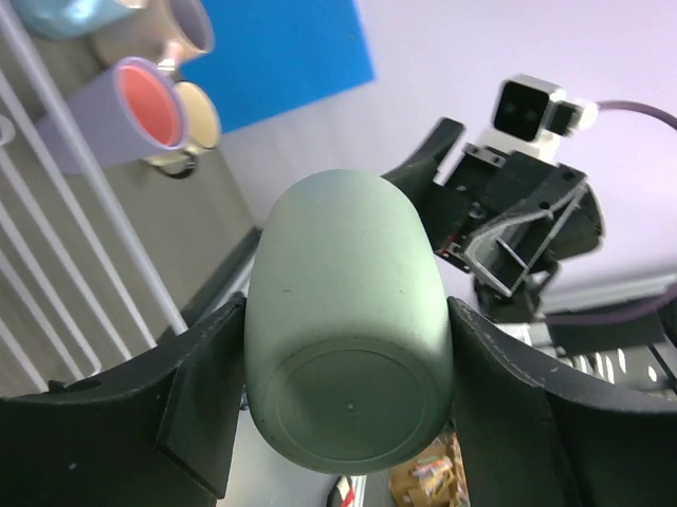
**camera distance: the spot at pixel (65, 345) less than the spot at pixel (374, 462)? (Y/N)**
N

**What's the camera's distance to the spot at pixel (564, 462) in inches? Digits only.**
2.6

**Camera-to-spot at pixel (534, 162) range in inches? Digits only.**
12.1

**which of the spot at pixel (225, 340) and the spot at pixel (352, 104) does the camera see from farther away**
spot at pixel (352, 104)

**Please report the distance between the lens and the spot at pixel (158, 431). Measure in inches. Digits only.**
3.1

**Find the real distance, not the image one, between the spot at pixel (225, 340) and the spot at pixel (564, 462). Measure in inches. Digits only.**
3.5

